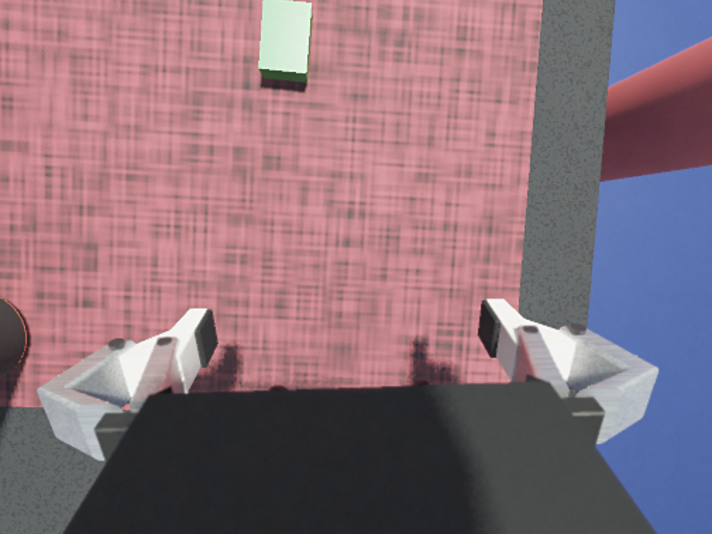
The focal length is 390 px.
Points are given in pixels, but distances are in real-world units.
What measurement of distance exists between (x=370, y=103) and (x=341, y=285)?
0.108 m

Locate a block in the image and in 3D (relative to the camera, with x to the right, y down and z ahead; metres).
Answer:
[285,40], at (-0.038, -0.123, 0.205)

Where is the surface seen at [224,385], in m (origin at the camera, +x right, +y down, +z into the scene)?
(-0.079, 0.071, 0.240)

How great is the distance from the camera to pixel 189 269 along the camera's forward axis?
23.0cm

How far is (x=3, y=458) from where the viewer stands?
0.775 ft

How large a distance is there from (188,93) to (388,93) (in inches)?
4.54

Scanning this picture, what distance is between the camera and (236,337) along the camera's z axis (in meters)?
0.237

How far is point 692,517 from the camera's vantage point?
1.178 meters

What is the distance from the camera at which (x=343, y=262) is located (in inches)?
9.29

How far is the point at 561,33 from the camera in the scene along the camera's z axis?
22.9cm

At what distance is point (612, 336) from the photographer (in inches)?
43.30

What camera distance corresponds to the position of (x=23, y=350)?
22.4cm

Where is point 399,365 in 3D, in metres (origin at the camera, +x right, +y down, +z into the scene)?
(0.026, 0.060, 0.245)
